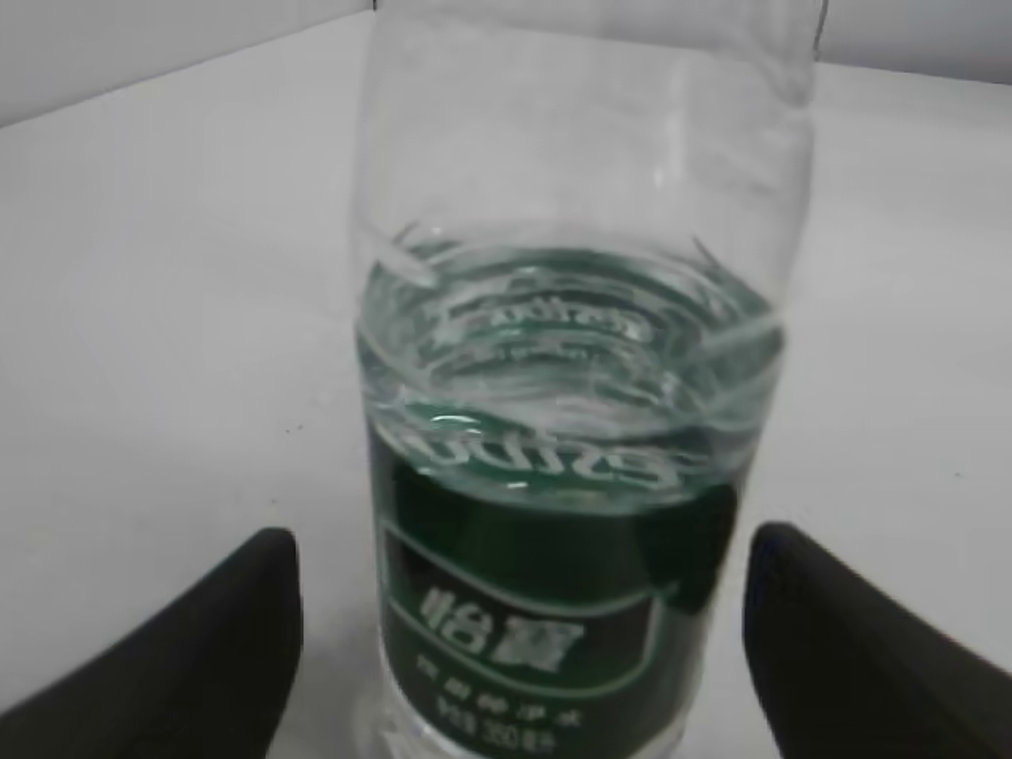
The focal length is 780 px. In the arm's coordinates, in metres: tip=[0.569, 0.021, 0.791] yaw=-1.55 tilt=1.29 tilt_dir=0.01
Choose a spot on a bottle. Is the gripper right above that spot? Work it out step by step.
Bottle: pixel (570, 475)
Spot straight below the gripper: (510, 744)
Error right in the image ≈ 0.003 m
Error up in the image ≈ -0.008 m (measured parallel to the ground, though from here the point appears above the landing spot)
Image right, in the arm's axes = (cos(yaw), sin(yaw)) = (cos(-1.55), sin(-1.55)) = (0.021, -1.000)
Image up, in the arm's axes = (-sin(yaw), cos(yaw)) = (1.000, 0.021)
Move = error right · image right + error up · image up = 0.003 · (0.021, -1.000) + (-0.008) · (1.000, 0.021) = (-0.008, -0.003) m
Target = tip + move = (0.569, 0.021) + (-0.008, -0.003) = (0.561, 0.018) m
Length of the move = √((-0.008)² + (-0.003)²) = 0.009 m
Lined up (within 0.02 m)? 0.009 < 0.02, so yes
